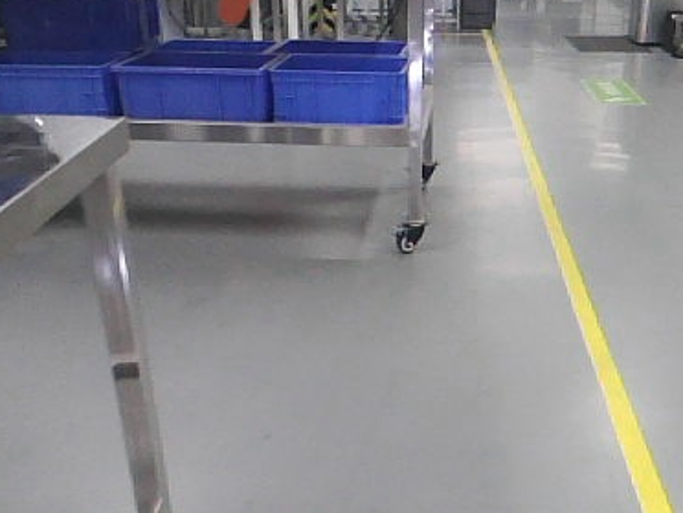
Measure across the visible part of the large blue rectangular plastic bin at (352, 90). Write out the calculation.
True size: about 39.9 cm
Edges: (274, 90), (406, 90)
Size in the image = 406 - 274 = 132 px
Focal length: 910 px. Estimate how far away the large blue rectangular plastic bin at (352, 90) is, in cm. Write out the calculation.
Depth = focal length * true size / size in the image = 910 * 39.9 / 132 = 275.1 cm
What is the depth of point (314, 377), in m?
2.14
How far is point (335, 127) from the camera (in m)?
2.73
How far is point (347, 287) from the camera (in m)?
2.63
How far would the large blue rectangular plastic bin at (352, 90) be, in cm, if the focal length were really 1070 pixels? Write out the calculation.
Depth = focal length * true size / size in the image = 1070 * 39.9 / 132 = 323.4 cm
